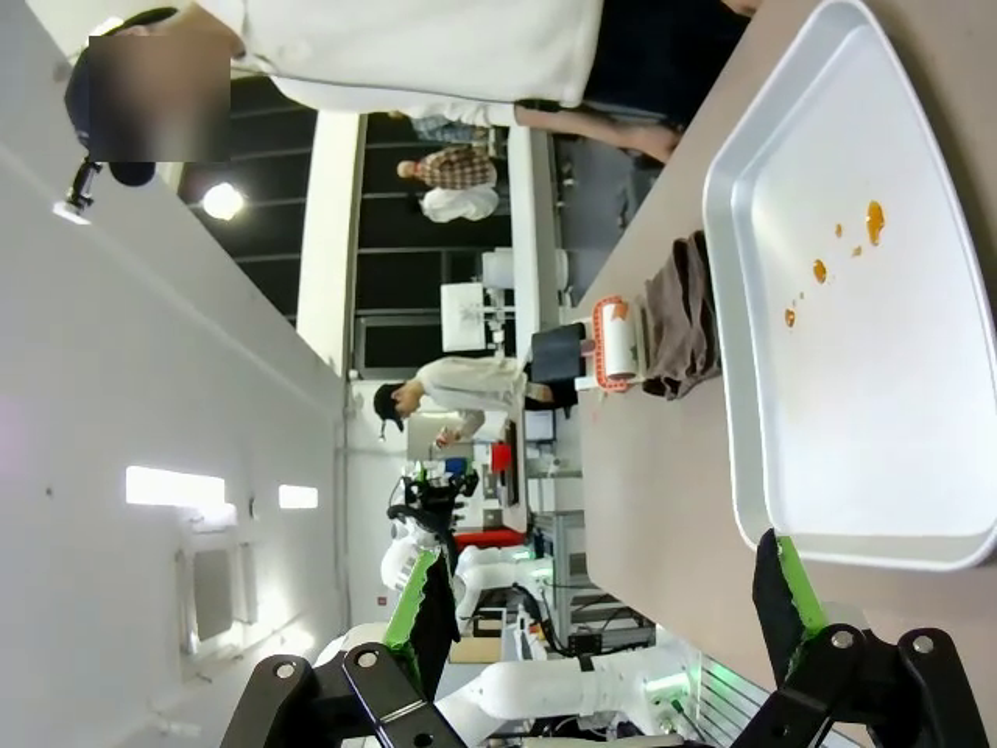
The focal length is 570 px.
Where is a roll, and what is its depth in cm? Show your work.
Pixel: (617, 320)
Edges: (617, 302), (621, 379)
Span in pixels = √((621 - 617)² + (379 - 302)²) = 77 px
Actual span ≈ 10.6 cm
Distance = focal length · actual span / span in pixels = 570 · 10.6 / 77 = 78.5 cm
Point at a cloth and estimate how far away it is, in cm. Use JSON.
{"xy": [683, 359], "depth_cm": 57.4}
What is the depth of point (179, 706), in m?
2.248
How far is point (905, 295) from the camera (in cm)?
27.2
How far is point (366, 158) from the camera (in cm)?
722.7
